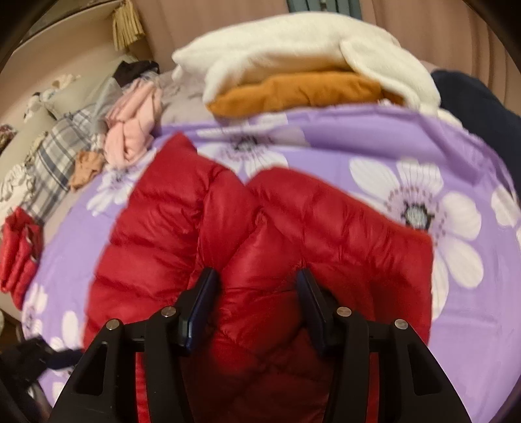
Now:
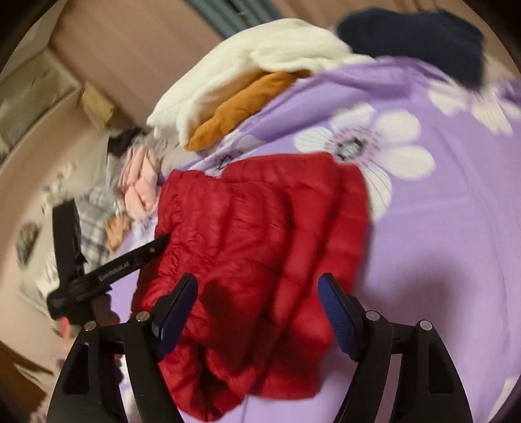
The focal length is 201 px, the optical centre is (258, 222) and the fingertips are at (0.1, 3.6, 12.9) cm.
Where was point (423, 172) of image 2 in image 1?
[472, 282]
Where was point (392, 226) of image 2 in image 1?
[439, 334]
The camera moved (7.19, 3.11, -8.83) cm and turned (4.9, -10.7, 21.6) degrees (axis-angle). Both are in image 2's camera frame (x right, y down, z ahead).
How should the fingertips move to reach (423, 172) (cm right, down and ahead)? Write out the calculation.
Match in image 1: (472, 282)
Lens distortion: too large to triangulate
Estimated depth ≈ 14.4 cm
Right of the camera ≈ 16.1 cm
Down from the camera ≈ -4.8 cm
From the fingertips = (right, down, depth) - fingertips = (16.1, -4.8, 14.4) - (0.1, 3.6, 12.9) = (16.0, -8.4, 1.5) cm
Would closing now pinch that exact spot? no
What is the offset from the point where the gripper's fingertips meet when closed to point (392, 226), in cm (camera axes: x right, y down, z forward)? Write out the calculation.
Match in image 1: (439, 334)
Lens distortion: too large to triangulate
Estimated depth ≈ 14.5 cm
Right of the camera ≈ 11.5 cm
Down from the camera ≈ 0.4 cm
From the fingertips = (right, down, depth) - fingertips = (11.5, 0.4, 14.5) - (0.1, 3.6, 12.9) = (11.4, -3.2, 1.6) cm
Would closing now pinch that exact spot? no
